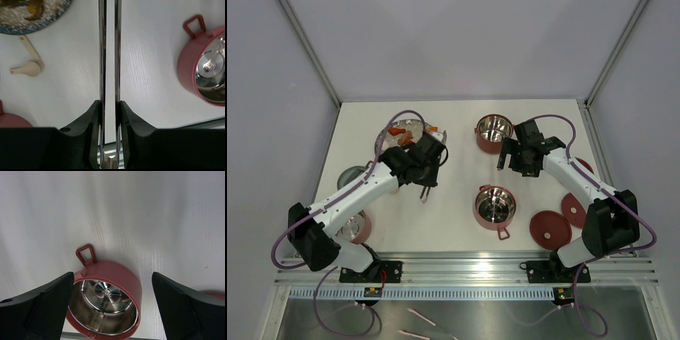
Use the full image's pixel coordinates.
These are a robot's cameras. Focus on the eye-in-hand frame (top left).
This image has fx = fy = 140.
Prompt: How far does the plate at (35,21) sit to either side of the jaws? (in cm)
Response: Close to 15.0 centimeters left.

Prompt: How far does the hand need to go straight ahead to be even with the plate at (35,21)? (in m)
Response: 0.182 meters more.

